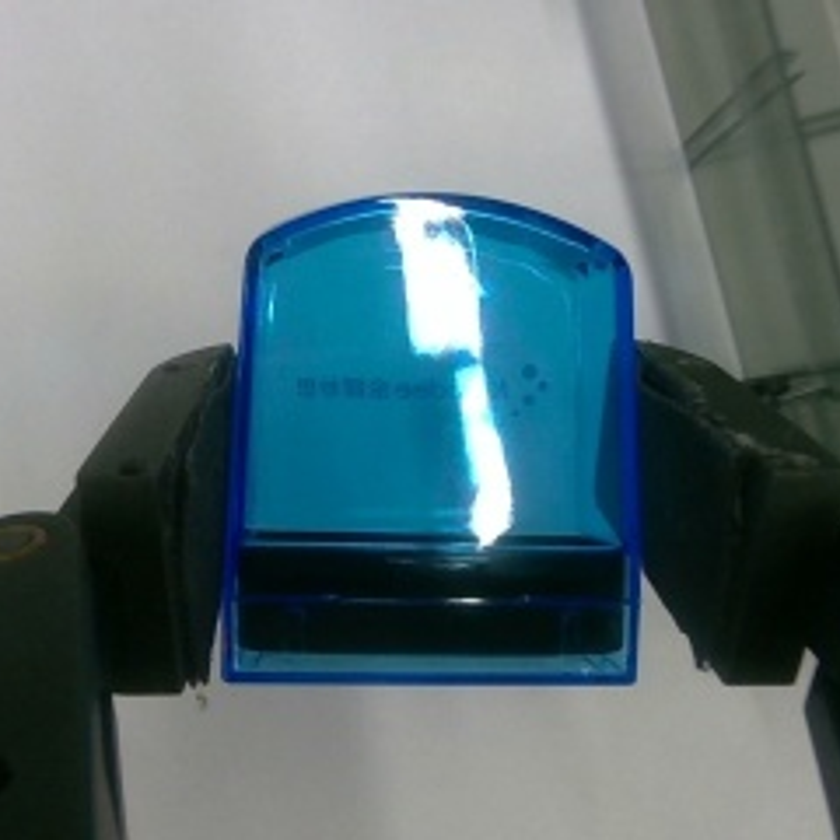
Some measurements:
Teleop here, how wide is the small blue plastic case at [435, 523] so I can set the jaws?
Answer: 4.5 centimetres
Quick one: depth of the small blue plastic case at [435, 523]?
Answer: 8.5 centimetres
